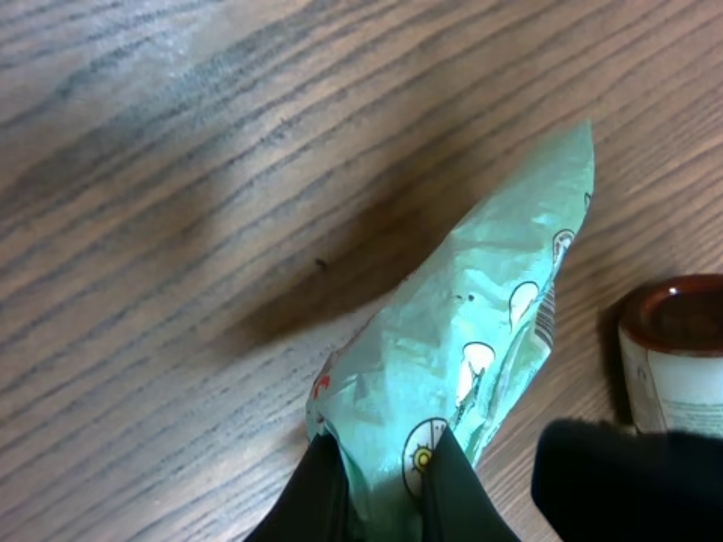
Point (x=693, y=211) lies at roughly 0.24 m from the camera.
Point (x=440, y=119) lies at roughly 0.17 m from the camera.
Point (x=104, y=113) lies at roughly 0.13 m from the camera.
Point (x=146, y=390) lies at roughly 0.15 m from the camera.
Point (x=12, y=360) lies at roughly 0.13 m from the camera.
